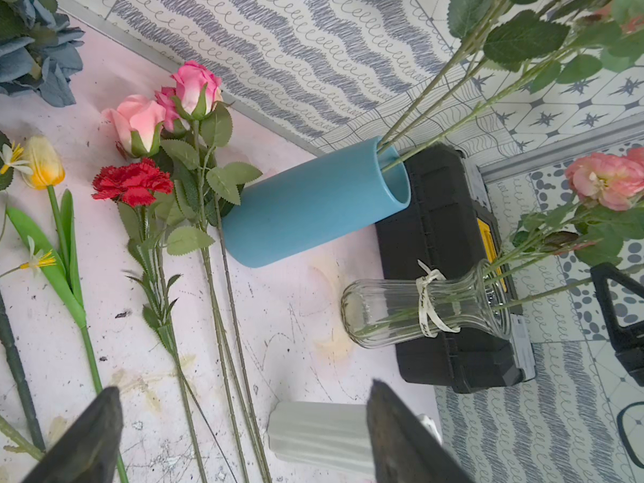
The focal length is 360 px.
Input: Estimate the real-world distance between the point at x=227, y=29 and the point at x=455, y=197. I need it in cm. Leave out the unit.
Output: 49.5
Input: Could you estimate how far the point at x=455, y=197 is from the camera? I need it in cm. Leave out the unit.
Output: 72.5
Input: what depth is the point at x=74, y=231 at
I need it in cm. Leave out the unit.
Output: 29.8
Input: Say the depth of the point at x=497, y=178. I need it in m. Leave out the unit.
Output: 0.899
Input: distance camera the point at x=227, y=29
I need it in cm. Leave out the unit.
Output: 42.9
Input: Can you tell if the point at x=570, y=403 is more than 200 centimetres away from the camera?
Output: No.
